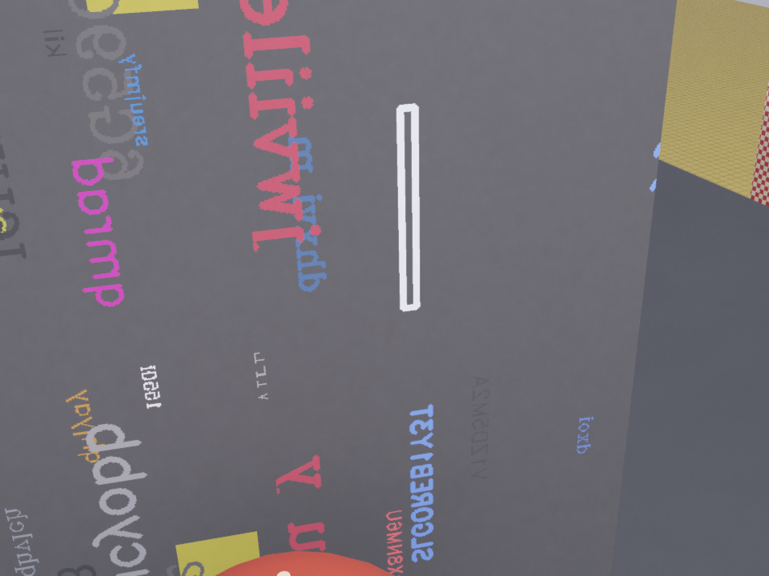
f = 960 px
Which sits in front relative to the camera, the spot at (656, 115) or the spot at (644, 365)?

spot at (656, 115)

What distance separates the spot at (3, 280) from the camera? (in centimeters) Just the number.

20.2

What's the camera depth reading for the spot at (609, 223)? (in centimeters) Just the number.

22.9

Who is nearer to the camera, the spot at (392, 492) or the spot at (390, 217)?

spot at (390, 217)

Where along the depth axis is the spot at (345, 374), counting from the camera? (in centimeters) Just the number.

23.2

